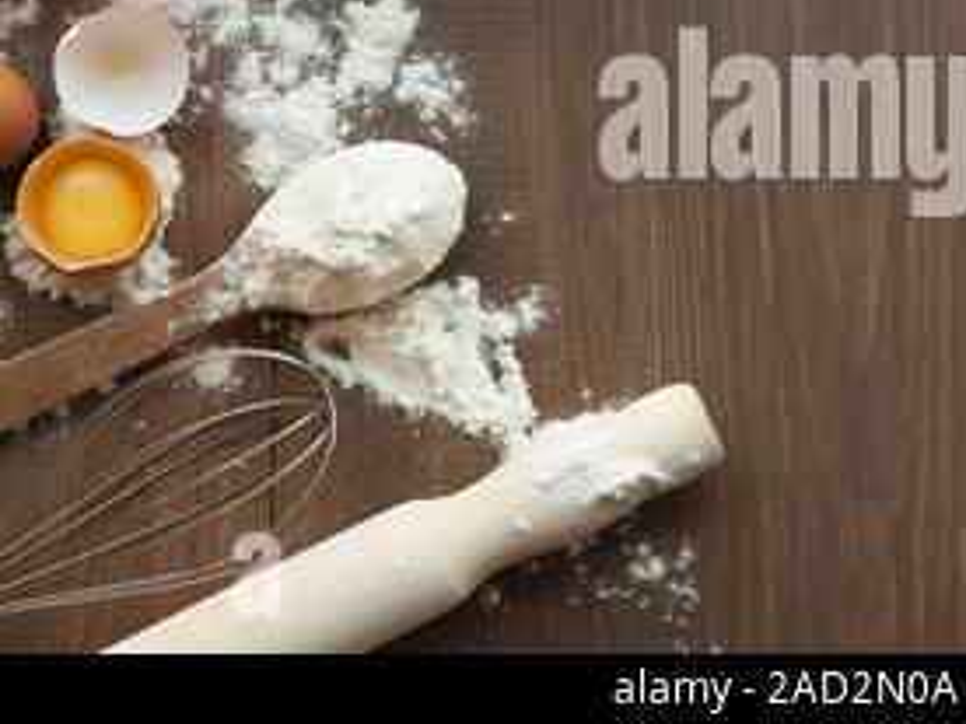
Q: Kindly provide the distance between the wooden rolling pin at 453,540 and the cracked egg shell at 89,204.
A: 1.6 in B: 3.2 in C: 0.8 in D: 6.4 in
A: D
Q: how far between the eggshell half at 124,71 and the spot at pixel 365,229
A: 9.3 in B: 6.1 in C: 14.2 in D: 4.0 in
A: D
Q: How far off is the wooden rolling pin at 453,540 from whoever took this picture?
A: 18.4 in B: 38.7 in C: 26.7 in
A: B
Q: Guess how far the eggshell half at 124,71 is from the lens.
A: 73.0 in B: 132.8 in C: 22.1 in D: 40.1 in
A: D
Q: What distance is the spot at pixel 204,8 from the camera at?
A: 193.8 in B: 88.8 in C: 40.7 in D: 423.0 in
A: C
